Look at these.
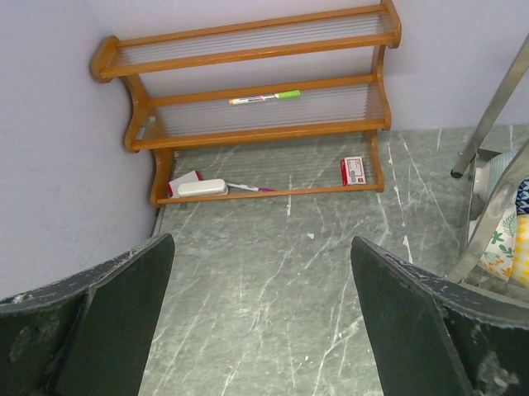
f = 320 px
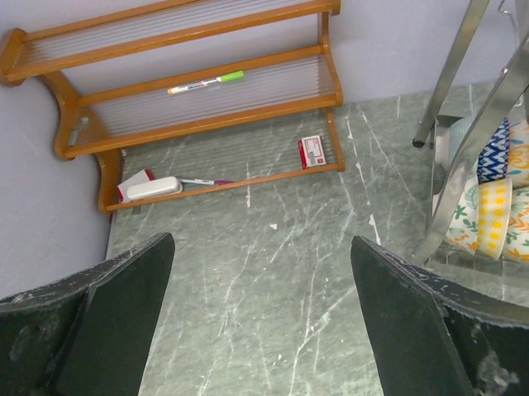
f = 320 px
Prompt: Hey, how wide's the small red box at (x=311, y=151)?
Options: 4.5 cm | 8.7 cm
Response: 4.5 cm

